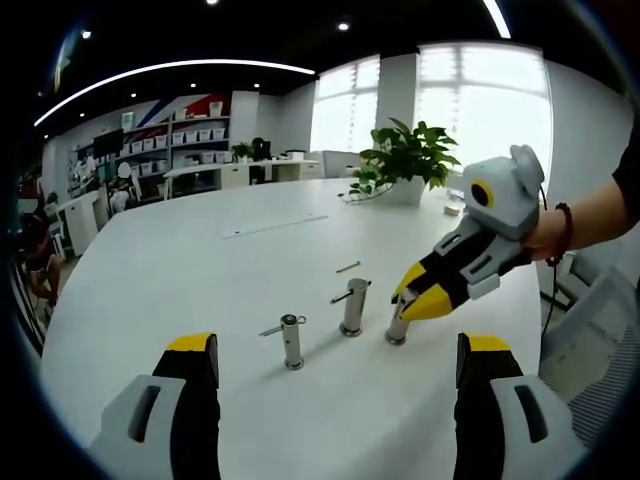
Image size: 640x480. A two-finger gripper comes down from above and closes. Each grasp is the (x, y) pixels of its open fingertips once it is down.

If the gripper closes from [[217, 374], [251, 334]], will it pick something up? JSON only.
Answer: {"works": false, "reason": "misses"}

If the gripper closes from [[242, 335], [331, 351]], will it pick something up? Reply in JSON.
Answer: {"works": true}

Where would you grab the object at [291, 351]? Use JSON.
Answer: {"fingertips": [[274, 364], [303, 325]]}

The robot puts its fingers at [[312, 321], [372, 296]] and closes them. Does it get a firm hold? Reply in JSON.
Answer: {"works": true}

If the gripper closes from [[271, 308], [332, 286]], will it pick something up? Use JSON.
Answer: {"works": false, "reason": "misses"}

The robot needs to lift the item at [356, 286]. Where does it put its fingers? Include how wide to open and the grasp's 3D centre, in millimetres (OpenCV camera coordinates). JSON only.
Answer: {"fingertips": [[323, 323], [367, 299]], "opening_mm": 61, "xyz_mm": [15, 67, 206]}

